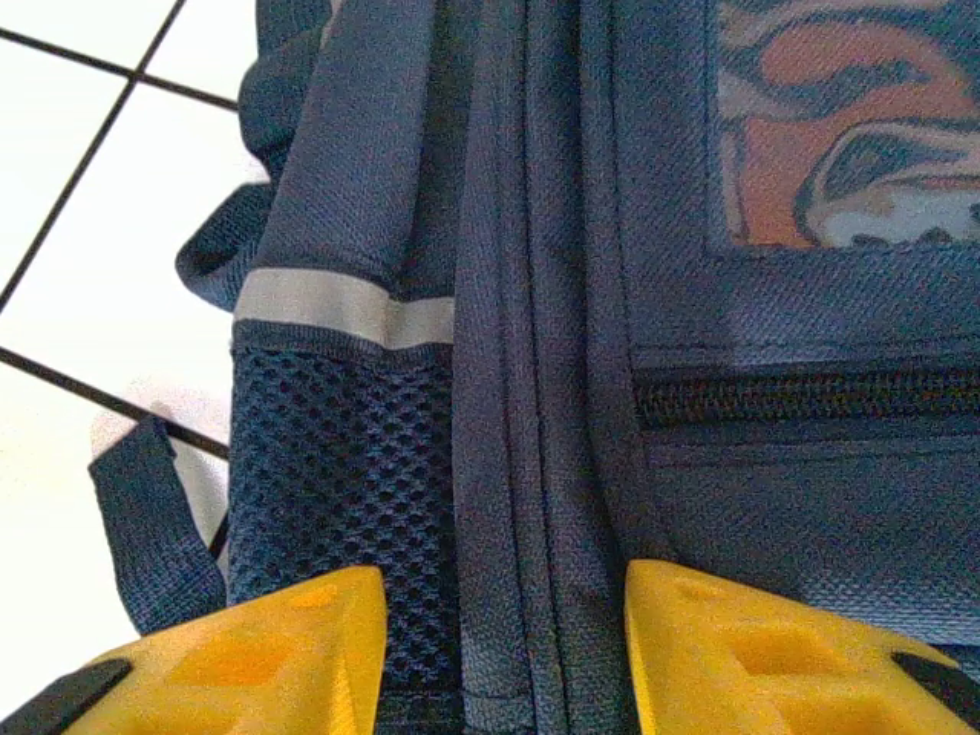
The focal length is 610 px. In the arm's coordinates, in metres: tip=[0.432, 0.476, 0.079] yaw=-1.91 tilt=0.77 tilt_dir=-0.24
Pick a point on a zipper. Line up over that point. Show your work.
Zipper: at (882, 394)
Going straight down, the gripper lands at: (502, 597)
Gap right in the picture ≈ 0.058 m
Gap up in the picture ≈ 0.028 m
Picture right, in the arm's axes = (cos(yaw), sin(yaw)) = (cos(-1.91), sin(-1.91)) = (-0.333, -0.943)
Picture up, in the arm's axes = (-sin(yaw), cos(yaw)) = (0.943, -0.333)
Move = gap right × picture right + gap up × picture up = 0.058 × (-0.333, -0.943) + 0.028 × (0.943, -0.333) = (0.007, -0.064) m
Target = tip + move = (0.432, 0.476) + (0.007, -0.064) = (0.439, 0.412) m
Distance to move = √(0.007² + (-0.064)²) = 0.064 m
Lined up before the move (within 0.02 m)? 0.064 ≥ 0.02, so no
